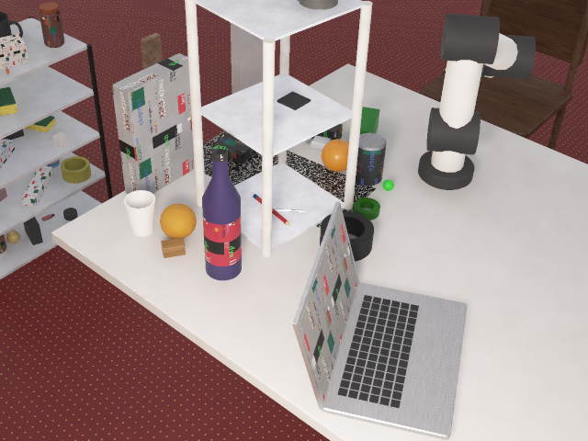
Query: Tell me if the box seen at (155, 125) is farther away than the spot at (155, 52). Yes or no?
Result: no
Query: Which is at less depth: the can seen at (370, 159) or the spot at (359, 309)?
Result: the spot at (359, 309)
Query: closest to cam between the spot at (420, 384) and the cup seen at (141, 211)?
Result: the spot at (420, 384)
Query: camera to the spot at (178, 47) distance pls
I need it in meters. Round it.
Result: 4.1 m
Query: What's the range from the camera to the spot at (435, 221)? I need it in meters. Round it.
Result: 1.9 m
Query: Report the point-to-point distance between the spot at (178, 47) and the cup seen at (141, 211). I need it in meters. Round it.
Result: 2.6 m
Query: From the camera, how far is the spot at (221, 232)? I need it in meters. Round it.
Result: 1.6 m
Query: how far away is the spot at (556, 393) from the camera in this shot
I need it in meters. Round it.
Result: 1.5 m
